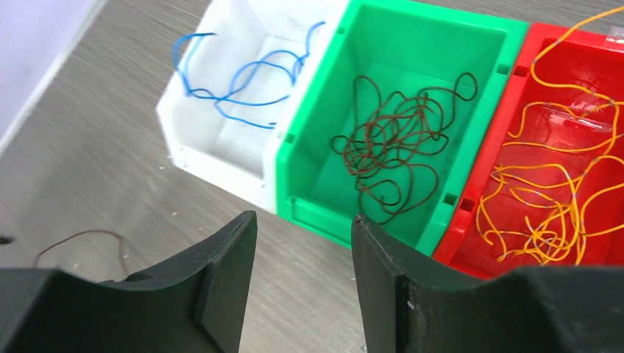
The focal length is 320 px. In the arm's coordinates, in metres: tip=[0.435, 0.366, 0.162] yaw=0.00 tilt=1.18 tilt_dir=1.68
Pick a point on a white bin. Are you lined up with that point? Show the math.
White bin: at (224, 150)
Where the gripper would land if lowered straight down: (340, 240)
Gap right in the picture ≈ -0.123 m
Gap up in the picture ≈ 0.099 m
Picture right, in the arm's axes = (cos(yaw), sin(yaw)) = (cos(0.00), sin(0.00)) = (1.000, 0.000)
Picture up, in the arm's axes = (-sin(yaw), cos(yaw)) = (0.000, 1.000)
Move = gap right × picture right + gap up × picture up = -0.123 × (1.000, 0.000) + 0.099 × (0.000, 1.000) = (-0.123, 0.099) m
Goal = tip + move = (0.435, 0.366) + (-0.123, 0.099) = (0.312, 0.465) m
Length of the move = √((-0.123)² + 0.099²) = 0.158 m
Lined up (within 0.02 m)? 0.158 ≥ 0.02, so no
